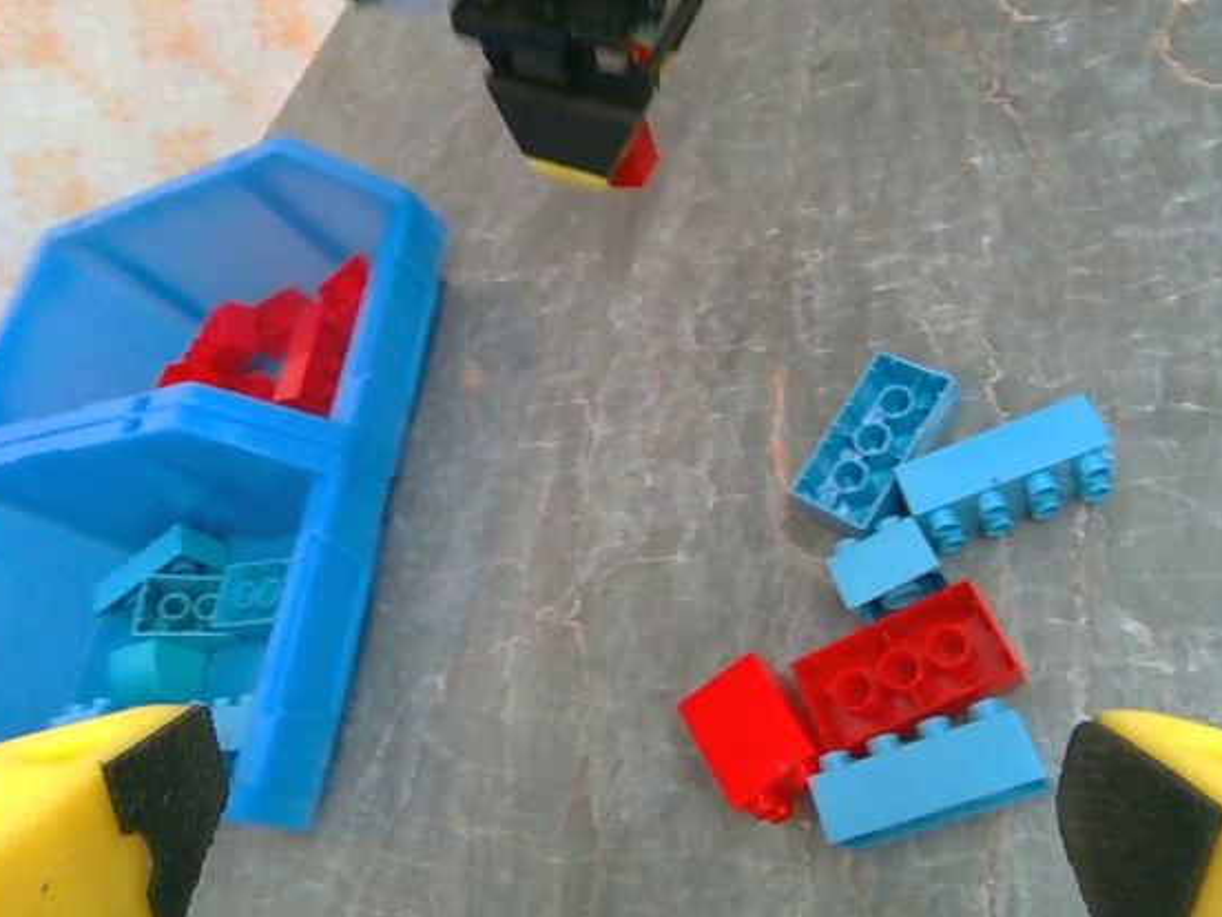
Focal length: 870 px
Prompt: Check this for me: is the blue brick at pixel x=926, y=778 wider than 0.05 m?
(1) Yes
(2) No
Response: 2

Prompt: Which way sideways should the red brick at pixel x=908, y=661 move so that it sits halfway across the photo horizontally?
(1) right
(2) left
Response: 2

